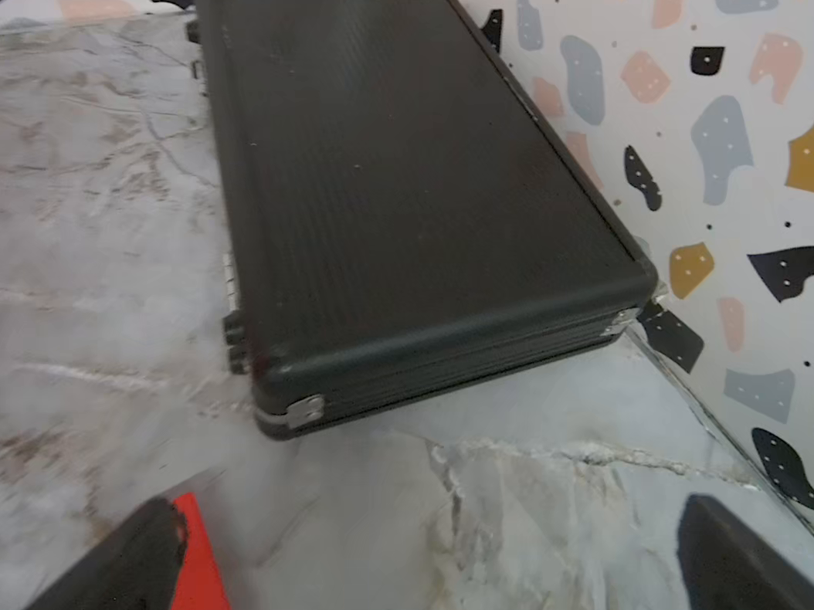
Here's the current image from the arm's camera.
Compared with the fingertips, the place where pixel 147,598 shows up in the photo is lower.
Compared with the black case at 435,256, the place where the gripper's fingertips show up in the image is lower.
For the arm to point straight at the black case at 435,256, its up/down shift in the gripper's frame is 3.5 centimeters down.
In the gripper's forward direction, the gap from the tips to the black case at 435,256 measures 15.6 centimeters.
